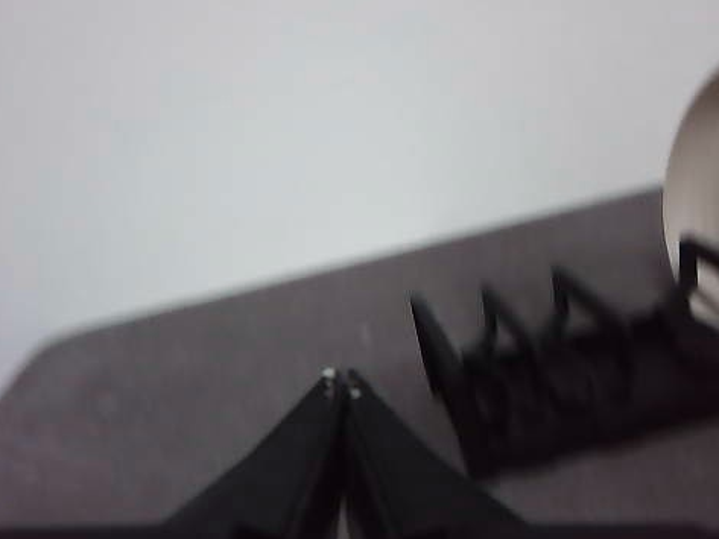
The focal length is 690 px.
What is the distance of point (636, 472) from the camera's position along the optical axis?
0.41 m

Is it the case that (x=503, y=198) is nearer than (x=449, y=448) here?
No

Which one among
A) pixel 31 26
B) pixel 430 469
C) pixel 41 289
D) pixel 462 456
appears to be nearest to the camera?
pixel 430 469

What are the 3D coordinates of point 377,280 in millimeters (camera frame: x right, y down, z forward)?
(20, 12, 767)

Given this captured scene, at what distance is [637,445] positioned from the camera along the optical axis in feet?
1.41

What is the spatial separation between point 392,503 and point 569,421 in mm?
376

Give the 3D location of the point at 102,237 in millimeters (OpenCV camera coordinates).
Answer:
(-297, -37, 790)

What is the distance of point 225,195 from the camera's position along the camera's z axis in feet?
2.61

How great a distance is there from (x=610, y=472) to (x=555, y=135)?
20.29 inches

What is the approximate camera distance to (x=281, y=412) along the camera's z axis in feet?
1.82

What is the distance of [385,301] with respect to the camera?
70.9cm

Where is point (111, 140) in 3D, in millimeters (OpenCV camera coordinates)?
(-275, -144, 758)

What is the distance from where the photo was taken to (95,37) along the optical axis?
724mm

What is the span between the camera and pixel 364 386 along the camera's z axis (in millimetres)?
122

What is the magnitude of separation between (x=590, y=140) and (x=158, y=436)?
60.2 centimetres

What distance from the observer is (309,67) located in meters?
0.76

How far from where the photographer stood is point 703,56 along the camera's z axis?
0.82 metres

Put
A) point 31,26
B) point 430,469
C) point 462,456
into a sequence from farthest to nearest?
1. point 31,26
2. point 462,456
3. point 430,469

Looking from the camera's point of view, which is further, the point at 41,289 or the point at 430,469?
the point at 41,289

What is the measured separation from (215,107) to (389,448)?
0.71 m

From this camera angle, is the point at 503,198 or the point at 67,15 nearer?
the point at 67,15

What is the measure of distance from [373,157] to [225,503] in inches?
29.23

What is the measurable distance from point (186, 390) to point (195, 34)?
1.251 feet
